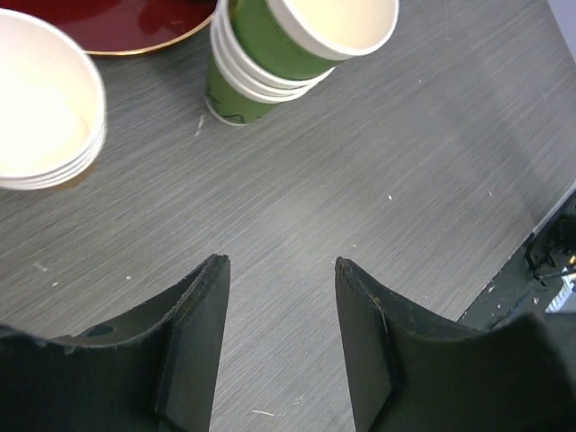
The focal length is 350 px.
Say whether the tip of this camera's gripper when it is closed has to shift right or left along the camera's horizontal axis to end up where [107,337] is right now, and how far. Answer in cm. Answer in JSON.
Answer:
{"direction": "left", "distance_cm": 2.9}

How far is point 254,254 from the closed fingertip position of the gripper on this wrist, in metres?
0.21

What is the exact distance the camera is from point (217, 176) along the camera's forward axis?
1.160 feet

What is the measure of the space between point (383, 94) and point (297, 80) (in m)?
0.26

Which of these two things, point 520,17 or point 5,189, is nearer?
point 5,189

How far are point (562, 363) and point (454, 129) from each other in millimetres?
528

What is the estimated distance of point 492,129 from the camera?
20.87 inches

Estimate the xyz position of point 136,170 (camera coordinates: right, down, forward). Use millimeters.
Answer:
(-140, -44, 324)

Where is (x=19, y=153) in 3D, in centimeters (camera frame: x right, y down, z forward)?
(-20.4, -4.9, 26.5)

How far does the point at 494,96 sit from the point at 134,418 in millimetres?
629

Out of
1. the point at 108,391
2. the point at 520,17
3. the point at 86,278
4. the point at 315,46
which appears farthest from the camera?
the point at 520,17

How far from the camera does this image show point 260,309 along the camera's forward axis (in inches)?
14.09

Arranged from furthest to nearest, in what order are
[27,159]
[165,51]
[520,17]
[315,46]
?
[520,17] > [165,51] > [27,159] > [315,46]

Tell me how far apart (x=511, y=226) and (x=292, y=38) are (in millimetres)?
487

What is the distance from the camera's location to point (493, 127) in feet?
1.74

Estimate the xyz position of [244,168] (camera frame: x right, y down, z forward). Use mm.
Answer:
(-46, -51, 366)

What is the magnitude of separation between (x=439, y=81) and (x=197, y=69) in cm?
33.7

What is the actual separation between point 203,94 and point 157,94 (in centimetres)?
4.5

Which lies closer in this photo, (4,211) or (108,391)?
(108,391)

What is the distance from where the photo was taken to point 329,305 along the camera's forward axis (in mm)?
390

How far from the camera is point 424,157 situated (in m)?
0.47

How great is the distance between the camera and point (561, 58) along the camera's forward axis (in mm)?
623

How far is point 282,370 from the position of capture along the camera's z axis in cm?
36.1

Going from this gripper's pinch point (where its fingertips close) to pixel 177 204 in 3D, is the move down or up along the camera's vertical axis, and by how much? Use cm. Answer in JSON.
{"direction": "up", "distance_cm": 3.1}

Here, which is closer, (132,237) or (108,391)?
(108,391)

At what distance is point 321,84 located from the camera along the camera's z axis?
41.4cm

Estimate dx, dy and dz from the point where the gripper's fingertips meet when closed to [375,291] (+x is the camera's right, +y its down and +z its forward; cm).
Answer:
(2.8, 0.3, -4.8)
